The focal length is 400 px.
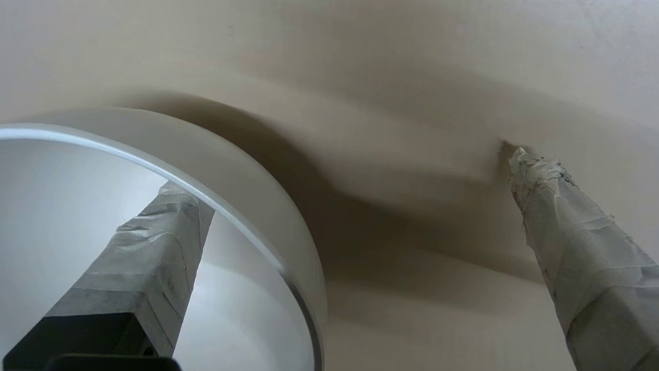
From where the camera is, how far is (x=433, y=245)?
0.520 feet

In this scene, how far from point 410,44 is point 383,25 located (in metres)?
0.010

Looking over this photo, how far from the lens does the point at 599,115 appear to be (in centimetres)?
12.6

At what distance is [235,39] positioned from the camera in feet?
0.434

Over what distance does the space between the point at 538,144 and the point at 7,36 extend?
0.189 metres

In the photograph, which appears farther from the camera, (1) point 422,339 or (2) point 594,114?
(1) point 422,339

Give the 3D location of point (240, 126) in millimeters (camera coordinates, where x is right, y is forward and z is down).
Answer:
(-33, 147, -22)

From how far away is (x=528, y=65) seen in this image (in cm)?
12.2

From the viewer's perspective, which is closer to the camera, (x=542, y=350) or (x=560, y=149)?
(x=560, y=149)

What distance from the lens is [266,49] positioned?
13.2cm

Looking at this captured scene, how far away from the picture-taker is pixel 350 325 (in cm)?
18.4

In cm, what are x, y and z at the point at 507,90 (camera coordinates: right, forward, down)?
(5.8, 12.7, -3.1)

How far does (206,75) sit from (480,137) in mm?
97

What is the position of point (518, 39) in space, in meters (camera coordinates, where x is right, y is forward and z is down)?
(0.058, 0.120, -0.044)

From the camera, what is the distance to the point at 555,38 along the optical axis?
0.387 ft

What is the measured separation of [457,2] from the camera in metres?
0.117

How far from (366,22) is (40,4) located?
110mm

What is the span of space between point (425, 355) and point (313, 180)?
10.3 centimetres

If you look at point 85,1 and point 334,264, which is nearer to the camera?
point 85,1

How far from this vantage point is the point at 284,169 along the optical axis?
0.153m

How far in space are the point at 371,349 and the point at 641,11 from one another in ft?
0.544
